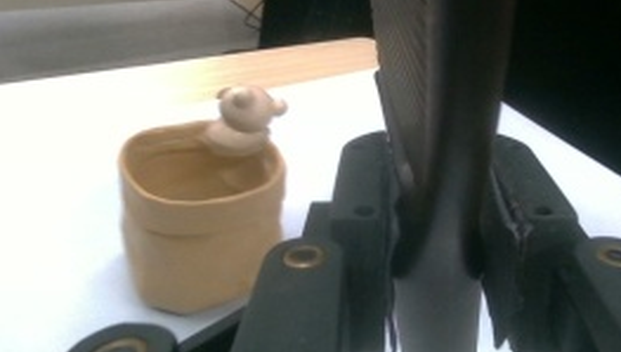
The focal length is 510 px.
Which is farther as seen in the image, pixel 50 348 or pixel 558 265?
pixel 50 348

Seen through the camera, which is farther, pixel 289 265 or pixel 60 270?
pixel 60 270

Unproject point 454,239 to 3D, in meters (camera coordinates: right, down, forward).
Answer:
(0.022, 0.010, 0.077)

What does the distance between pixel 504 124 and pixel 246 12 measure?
1.743m

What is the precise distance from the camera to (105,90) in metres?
0.451

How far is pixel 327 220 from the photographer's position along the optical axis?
84mm

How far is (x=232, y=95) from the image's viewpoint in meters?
0.257

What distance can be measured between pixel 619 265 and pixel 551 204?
0.014 metres

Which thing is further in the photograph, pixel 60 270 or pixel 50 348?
pixel 60 270

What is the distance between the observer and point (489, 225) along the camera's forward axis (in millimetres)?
81

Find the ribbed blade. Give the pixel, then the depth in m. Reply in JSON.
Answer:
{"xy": [438, 12], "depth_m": 0.054}

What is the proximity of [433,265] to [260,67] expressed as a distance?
0.481 meters

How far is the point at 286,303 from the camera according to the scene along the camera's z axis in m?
0.065

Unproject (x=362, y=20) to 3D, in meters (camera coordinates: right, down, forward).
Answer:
(0.156, -0.466, 1.496)

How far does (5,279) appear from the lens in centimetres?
27.5

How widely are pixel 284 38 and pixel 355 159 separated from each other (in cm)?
143.2

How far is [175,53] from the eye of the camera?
181.8 cm

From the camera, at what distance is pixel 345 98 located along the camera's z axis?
1.592 ft
